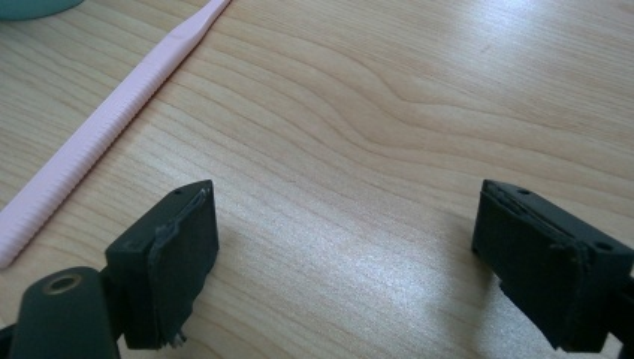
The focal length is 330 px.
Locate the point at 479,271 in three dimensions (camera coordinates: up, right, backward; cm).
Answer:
(-2.9, 5.0, -10.0)

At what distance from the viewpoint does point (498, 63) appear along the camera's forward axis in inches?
5.60

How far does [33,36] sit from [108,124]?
0.081m

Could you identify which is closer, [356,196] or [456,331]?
[456,331]

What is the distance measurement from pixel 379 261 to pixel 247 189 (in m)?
0.050

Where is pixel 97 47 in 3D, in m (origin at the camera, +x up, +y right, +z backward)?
(0.061, -0.101, -0.150)

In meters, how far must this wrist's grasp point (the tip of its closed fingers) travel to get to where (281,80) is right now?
0.060

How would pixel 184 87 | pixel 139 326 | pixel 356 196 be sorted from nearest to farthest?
pixel 139 326 < pixel 356 196 < pixel 184 87

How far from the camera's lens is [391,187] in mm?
114

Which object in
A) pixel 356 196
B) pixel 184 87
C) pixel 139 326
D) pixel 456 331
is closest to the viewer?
pixel 139 326

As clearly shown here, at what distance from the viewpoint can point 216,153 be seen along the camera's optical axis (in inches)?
4.76

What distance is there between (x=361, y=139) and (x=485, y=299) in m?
0.067

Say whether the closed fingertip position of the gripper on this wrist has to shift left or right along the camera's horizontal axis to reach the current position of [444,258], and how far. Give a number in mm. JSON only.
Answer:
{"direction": "right", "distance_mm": 32}

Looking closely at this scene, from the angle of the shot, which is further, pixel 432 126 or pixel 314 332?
pixel 432 126

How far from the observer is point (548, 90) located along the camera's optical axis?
13.4 cm

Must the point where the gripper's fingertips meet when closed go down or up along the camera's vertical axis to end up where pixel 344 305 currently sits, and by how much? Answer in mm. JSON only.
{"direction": "down", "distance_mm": 31}

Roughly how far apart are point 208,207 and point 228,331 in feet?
0.122

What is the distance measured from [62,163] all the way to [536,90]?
18.4 centimetres

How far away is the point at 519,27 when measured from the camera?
0.153 metres

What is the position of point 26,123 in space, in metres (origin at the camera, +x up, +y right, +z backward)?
(0.022, -0.116, -0.129)

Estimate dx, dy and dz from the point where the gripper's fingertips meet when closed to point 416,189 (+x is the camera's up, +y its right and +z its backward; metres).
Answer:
(0.003, 0.026, -0.001)

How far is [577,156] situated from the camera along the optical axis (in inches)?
4.70

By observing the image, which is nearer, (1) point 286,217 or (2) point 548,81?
(1) point 286,217

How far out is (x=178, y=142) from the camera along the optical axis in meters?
0.123

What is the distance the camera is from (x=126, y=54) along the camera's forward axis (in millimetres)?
147

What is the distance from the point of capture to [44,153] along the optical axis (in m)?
0.122

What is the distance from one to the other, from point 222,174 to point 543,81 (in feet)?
0.452
